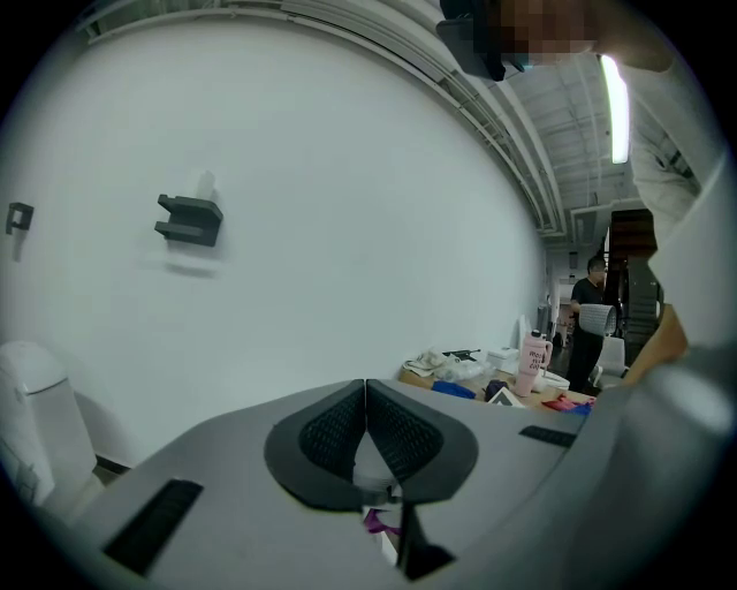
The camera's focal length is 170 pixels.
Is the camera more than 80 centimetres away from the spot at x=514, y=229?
yes

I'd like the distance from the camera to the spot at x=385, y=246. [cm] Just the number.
62.0

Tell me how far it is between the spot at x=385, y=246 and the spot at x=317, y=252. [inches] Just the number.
9.8

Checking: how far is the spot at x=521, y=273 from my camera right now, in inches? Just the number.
55.1

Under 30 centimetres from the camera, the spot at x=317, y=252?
no

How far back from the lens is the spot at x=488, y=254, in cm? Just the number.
101.6

